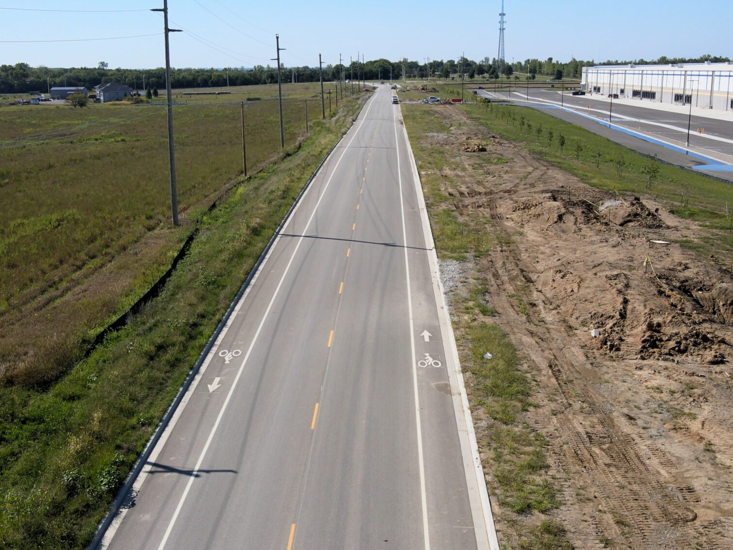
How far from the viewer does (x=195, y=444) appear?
19.1 m

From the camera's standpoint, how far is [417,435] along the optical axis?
19395 mm

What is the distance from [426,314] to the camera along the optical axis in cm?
2807

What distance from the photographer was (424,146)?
73021 millimetres

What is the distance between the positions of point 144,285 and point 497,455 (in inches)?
731

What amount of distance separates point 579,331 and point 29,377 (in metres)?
18.9

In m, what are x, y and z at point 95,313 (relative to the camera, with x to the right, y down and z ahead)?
(-10.46, 1.49, 27.30)

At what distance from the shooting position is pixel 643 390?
21.7 m

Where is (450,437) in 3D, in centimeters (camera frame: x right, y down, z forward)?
(228, 443, 1928)

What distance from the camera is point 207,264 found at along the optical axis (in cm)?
3361

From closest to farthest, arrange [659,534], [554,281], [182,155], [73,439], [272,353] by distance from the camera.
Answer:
1. [659,534]
2. [73,439]
3. [272,353]
4. [554,281]
5. [182,155]

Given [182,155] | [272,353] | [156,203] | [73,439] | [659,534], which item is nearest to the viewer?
[659,534]

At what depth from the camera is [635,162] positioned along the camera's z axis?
67.3 metres

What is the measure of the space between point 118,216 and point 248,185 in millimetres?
11846

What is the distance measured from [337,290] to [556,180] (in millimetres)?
26872

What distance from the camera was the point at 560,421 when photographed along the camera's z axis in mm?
19733

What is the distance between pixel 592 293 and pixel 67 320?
2041 cm

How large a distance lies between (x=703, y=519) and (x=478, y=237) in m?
24.7

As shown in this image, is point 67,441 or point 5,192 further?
point 5,192

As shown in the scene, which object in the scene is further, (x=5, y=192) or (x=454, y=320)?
(x=5, y=192)

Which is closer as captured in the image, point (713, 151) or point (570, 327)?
point (570, 327)

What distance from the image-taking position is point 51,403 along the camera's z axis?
20.6 m

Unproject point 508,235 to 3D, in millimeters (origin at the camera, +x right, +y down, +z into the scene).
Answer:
(7933, -2228, 39933)
